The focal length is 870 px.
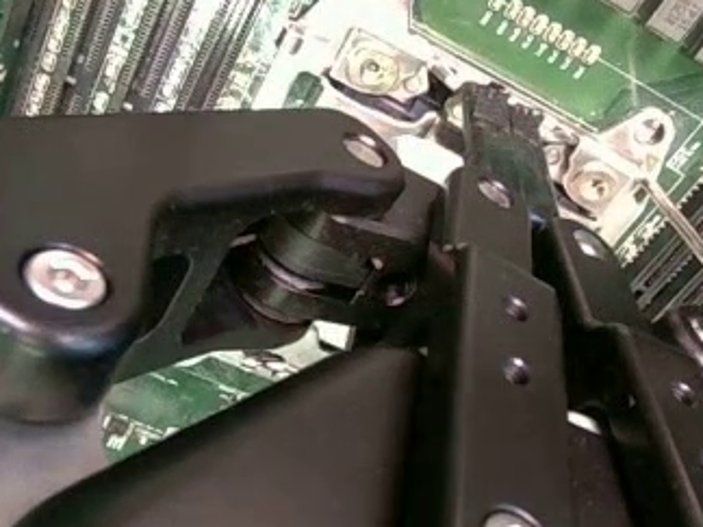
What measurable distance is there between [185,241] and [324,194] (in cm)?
2.1

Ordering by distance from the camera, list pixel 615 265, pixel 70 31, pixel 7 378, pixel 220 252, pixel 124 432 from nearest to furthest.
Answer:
pixel 7 378 → pixel 220 252 → pixel 615 265 → pixel 70 31 → pixel 124 432

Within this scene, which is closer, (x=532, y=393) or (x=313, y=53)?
(x=532, y=393)

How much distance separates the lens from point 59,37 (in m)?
0.153

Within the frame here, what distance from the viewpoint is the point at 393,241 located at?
0.118 m

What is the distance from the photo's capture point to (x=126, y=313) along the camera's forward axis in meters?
0.075

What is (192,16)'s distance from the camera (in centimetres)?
15.0

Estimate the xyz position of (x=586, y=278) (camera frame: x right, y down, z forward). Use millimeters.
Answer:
(34, 2, 121)

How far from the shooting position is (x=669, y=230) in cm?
17.0

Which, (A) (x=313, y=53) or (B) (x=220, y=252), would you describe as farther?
(A) (x=313, y=53)

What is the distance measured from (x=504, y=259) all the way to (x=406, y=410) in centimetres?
3.6

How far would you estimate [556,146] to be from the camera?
158mm

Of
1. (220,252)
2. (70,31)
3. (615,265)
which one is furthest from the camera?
(70,31)

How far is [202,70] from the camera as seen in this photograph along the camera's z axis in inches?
6.13

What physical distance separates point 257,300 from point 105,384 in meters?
0.042

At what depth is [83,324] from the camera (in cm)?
7.2

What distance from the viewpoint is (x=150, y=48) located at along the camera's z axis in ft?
0.504

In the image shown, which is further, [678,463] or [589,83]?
[589,83]

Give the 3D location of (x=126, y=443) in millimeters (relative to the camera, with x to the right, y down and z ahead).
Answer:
(-55, 45, 217)

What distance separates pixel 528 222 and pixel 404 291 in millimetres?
21

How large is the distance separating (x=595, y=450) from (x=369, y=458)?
30mm

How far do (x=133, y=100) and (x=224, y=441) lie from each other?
0.102m

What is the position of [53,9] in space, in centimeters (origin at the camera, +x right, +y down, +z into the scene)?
(-5.0, -4.3, 15.0)
